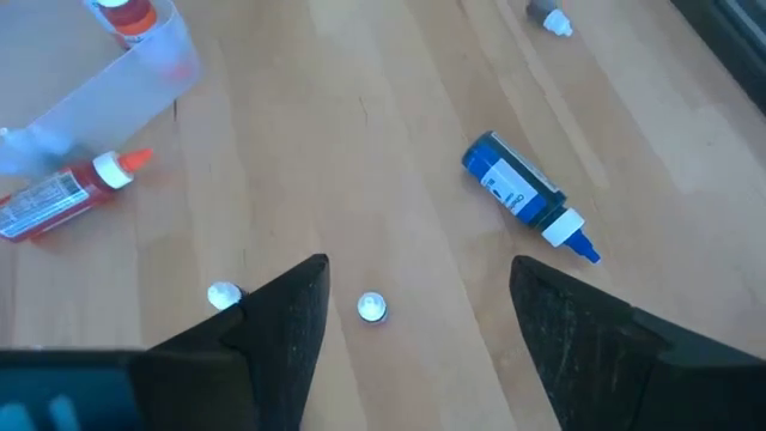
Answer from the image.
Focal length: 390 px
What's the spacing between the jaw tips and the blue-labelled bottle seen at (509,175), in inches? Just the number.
7.6
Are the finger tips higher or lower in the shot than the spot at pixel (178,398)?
Higher
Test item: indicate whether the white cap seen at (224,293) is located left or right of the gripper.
left
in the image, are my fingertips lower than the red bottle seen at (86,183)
Yes
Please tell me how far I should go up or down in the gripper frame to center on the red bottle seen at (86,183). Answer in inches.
down: 1.0
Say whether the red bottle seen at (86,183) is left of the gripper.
Yes
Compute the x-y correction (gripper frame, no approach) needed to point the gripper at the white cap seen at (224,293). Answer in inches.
left: 4.5, down: 3.2
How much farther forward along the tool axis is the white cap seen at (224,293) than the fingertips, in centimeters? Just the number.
12.5
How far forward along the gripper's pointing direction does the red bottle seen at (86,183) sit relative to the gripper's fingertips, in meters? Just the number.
0.191
